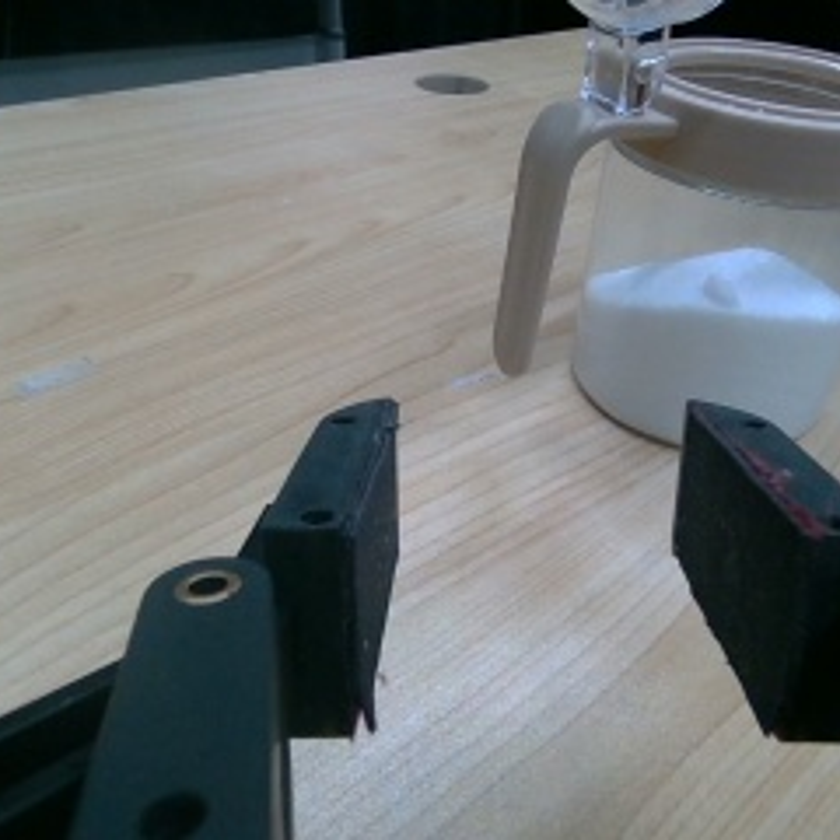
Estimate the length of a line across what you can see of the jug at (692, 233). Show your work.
Physical span: about 11.4 cm
Endpoints: (613, 415), (774, 46)
Span in pixels = sqrt((774 - 613)^2 + (415 - 46)^2) = 403 px
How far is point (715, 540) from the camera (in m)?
0.093
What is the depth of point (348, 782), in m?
0.137
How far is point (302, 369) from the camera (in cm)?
23.8
